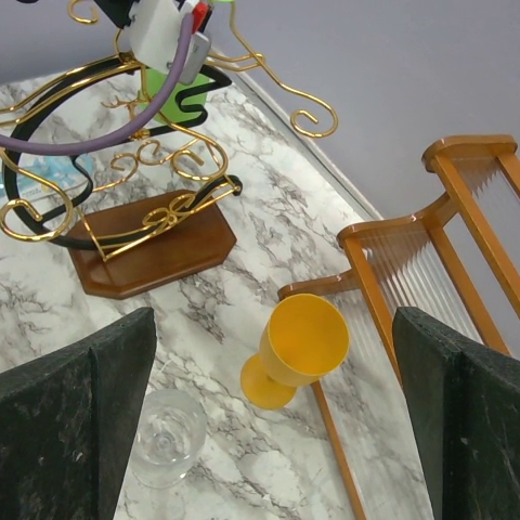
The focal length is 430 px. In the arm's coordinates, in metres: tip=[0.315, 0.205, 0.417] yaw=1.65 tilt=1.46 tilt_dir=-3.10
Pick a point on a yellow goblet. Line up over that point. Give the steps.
Yellow goblet: at (306, 338)
Where the gripper would land: (202, 441)
Error right in the picture: about 0.105 m
Error up in the picture: about 0.117 m
Picture right, in the arm's axes = (cos(yaw), sin(yaw)) = (cos(1.65), sin(1.65)) = (-0.079, 0.997)
Picture up, in the arm's axes = (-sin(yaw), cos(yaw)) = (-0.997, -0.079)
Move = error right * picture right + error up * picture up = 0.105 * (-0.079, 0.997) + 0.117 * (-0.997, -0.079) = (-0.125, 0.095) m
Target = tip + move = (0.315, 0.205) + (-0.125, 0.095) = (0.190, 0.300) m
Length of the move = sqrt((-0.125)^2 + 0.095^2) = 0.157 m
Lined up to begin with (within 0.02 m)? 0.157 >= 0.02, so no
